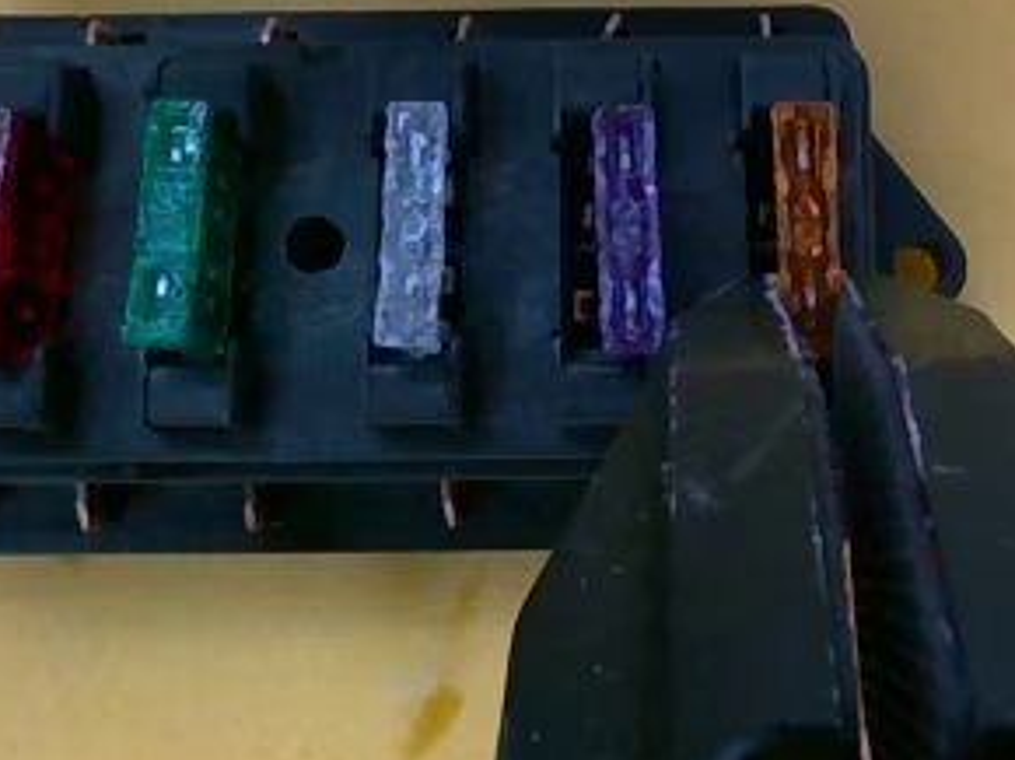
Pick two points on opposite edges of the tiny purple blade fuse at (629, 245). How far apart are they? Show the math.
Actual size ≈ 2.0 cm
Endpoints: (624, 106), (633, 354)
Size in pixels = √((633 - 624)² + (354 - 106)²) = 248 px
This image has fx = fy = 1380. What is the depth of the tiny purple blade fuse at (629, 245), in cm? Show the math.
Distance = focal length × actual size / size in pixels = 1380 × 2.0 / 248 = 11.1 cm
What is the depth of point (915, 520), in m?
0.068
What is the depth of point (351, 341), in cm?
10.8
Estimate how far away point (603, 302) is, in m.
0.106
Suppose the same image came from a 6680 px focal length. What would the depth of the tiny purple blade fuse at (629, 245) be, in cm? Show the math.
Distance = focal length × actual size / size in pixels = 6680 × 2.0 / 248 = 53.9 cm
